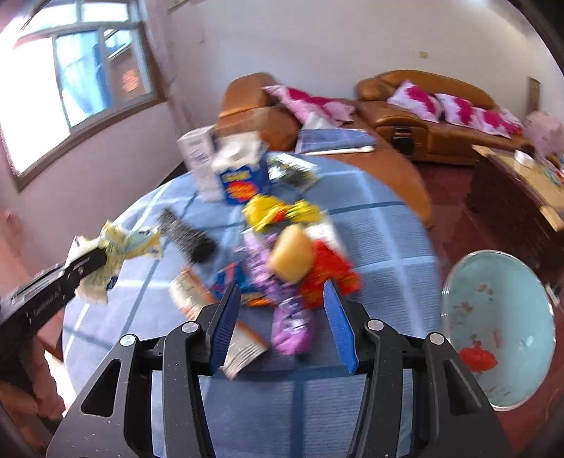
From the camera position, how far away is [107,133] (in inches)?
45.99

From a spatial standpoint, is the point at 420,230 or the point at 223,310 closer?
the point at 223,310

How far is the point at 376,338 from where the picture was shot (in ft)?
0.22

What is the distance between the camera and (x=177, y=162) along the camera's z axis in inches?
84.48

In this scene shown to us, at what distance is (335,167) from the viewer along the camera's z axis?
390 mm

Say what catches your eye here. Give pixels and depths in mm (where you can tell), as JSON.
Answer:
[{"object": "pale blue bin", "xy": [501, 328]}, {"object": "red scrap", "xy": [478, 358]}, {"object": "purple wrapper", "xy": [293, 328], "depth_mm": 159}]

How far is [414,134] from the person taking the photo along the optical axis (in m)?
1.36

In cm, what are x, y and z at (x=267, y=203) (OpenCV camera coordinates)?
(-1.5, -3.8, 29.3)

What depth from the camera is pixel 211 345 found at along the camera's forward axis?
2.67 inches

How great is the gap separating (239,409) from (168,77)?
2665 mm

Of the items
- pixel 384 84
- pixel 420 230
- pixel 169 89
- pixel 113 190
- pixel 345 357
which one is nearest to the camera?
pixel 345 357

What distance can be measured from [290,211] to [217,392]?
21.9cm

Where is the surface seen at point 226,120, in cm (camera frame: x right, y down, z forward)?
(-30.2, -63.3, 110.8)

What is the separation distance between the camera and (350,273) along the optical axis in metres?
0.19

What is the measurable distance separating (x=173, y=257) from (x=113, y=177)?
62.15 inches

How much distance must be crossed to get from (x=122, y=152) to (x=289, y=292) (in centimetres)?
188.3

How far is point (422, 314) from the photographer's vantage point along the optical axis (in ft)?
0.52

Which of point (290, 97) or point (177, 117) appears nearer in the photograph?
point (290, 97)
